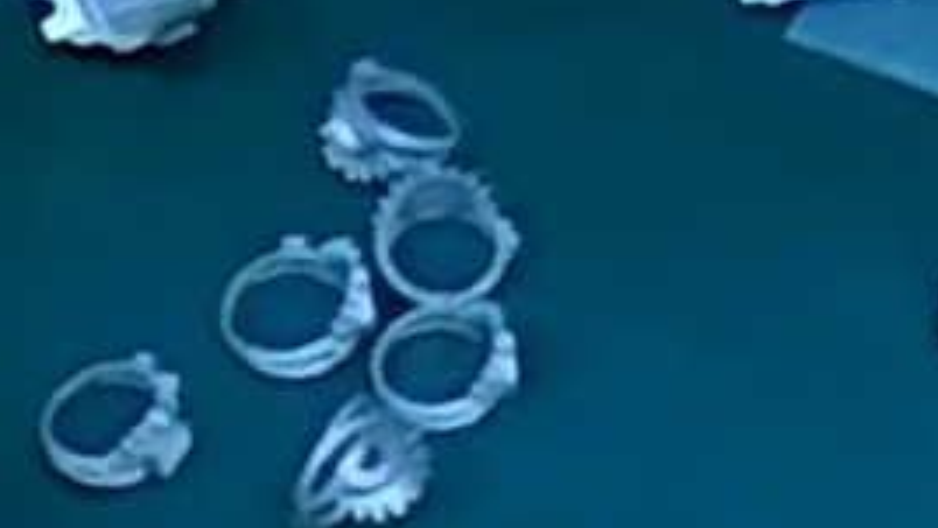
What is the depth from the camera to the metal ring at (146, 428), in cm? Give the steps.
Opposite edges: (37, 429), (193, 429)
Actual size across the view ≈ 2.3 cm
Size in the image = 193 − 37 = 156 px
Focal length ≈ 2430 px
Depth = focal length × actual size ÷ size in the image = 2430 × 2.3 ÷ 156 = 35.8 cm
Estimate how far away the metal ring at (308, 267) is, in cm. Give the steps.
Opposite edges: (217, 308), (376, 308)
Actual size across the view ≈ 2.4 cm
Size in the image = 376 − 217 = 159 px
Depth = focal length × actual size ÷ size in the image = 2430 × 2.4 ÷ 159 = 36.7 cm
